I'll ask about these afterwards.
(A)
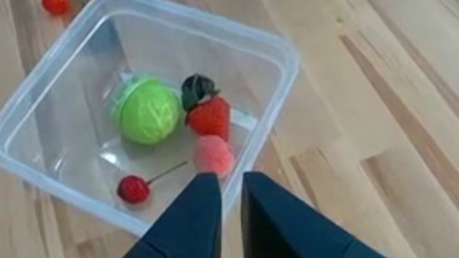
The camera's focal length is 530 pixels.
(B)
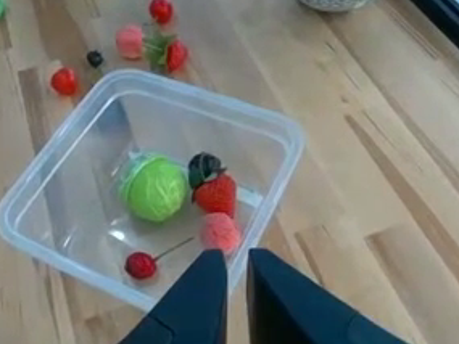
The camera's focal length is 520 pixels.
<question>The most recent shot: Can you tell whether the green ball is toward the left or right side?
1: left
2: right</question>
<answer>1</answer>
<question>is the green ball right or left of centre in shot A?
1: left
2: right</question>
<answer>1</answer>
